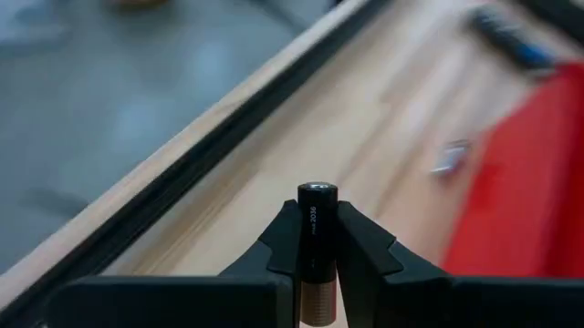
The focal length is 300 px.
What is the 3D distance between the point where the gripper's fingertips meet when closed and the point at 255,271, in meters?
0.05

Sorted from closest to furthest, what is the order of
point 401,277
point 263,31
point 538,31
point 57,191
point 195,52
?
point 401,277 → point 538,31 → point 57,191 → point 195,52 → point 263,31

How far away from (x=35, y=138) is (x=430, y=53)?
51.17 inches

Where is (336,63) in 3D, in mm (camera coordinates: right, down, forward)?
(46, -113, 322)

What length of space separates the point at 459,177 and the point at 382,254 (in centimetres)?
27.4

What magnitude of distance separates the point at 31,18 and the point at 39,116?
1.266 feet

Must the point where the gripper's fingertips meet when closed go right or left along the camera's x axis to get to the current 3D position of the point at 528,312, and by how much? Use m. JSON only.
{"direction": "right", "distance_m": 0.019}

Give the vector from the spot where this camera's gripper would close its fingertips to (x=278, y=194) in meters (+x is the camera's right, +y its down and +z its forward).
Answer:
(-0.023, 0.005, 0.144)

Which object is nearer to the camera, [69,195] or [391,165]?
[391,165]

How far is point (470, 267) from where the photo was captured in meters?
0.21

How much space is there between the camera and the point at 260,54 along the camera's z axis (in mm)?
1388

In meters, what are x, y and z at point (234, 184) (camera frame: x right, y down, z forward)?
(-0.050, 0.015, 0.249)

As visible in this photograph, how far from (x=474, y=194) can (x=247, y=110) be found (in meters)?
0.23

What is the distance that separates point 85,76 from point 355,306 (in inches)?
57.23

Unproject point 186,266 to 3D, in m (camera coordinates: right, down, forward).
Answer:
(-0.080, 0.074, 0.219)

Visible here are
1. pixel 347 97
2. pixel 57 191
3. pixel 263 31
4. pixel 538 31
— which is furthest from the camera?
pixel 263 31

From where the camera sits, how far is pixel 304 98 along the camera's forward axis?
0.30 metres

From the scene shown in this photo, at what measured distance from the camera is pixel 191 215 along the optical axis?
0.23m

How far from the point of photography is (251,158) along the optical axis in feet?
0.86

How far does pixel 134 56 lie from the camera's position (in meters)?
1.26

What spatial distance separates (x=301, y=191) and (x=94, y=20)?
1609 mm

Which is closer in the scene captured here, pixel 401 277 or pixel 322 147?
pixel 401 277

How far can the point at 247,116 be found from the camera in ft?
0.87

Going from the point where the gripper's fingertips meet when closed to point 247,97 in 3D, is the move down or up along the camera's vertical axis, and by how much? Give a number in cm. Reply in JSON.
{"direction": "up", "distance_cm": 8.4}

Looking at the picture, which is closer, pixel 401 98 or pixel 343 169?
pixel 343 169

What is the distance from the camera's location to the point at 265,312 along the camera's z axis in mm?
36

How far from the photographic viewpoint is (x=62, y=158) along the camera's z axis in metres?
1.05
